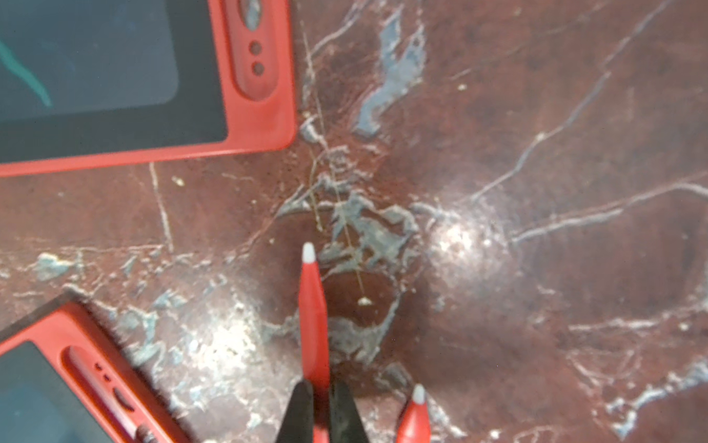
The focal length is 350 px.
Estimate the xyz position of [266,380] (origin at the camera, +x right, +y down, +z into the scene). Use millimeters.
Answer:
(-25, 42, 102)

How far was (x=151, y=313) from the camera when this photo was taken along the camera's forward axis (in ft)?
0.309

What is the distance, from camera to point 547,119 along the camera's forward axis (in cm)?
8.1

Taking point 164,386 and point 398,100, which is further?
point 164,386

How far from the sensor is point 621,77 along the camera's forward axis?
7.9 cm

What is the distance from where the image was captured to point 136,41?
0.229 feet

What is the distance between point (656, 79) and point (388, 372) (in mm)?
88

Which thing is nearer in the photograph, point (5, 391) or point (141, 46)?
point (141, 46)

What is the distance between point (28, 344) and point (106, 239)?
0.038 m

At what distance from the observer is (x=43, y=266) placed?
0.089 m

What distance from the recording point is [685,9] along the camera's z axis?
0.075m

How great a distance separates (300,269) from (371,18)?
0.187 feet

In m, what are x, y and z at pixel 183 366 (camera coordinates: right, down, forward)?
(-0.049, 0.039, 0.100)

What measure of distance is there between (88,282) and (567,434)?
13.8cm

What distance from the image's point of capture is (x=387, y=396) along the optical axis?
0.104m

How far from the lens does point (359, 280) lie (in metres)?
0.092

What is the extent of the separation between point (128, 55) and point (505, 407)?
126 millimetres

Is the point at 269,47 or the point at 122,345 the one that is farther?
the point at 122,345

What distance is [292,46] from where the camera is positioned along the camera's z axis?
0.074 m

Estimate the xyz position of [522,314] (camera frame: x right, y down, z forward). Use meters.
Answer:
(0.042, 0.022, 0.097)

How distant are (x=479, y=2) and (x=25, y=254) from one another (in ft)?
0.412
